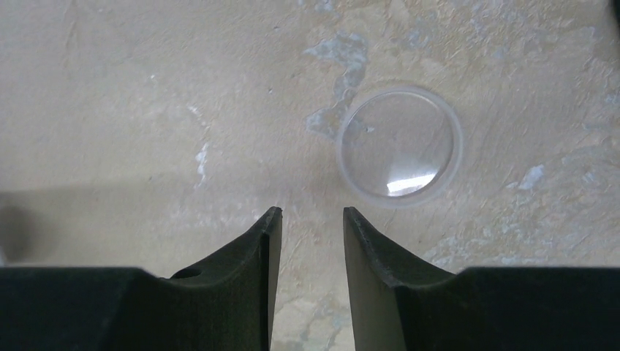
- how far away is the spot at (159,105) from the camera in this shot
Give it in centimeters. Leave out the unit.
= 18.0
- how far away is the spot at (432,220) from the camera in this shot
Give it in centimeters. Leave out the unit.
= 18.7
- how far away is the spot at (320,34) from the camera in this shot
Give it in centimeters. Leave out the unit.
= 16.1
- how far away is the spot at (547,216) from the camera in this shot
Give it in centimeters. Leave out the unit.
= 18.0
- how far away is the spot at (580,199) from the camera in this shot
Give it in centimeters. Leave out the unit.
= 17.5
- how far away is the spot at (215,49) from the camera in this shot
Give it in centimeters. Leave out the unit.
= 16.8
